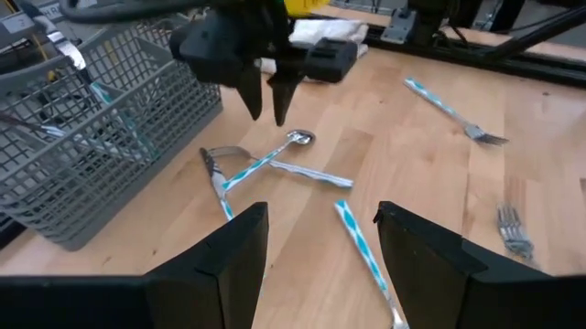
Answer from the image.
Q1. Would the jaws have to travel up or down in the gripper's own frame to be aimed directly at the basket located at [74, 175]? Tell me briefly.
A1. Move down.

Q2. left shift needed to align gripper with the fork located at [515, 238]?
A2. no

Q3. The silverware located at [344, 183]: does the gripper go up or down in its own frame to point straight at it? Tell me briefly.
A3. You'd move down.

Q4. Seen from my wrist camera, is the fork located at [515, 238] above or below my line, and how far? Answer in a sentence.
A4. Seen from the wrist camera, the fork located at [515, 238] sits off the gripper axis vertically, at 14.0 centimetres down.

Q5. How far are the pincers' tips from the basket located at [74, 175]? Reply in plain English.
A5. Straight-line range from the fingertips to the basket located at [74, 175]: 31.2 centimetres.

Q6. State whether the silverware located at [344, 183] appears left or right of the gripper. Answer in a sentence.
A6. From the hand's current position, the silverware located at [344, 183] is to the right.

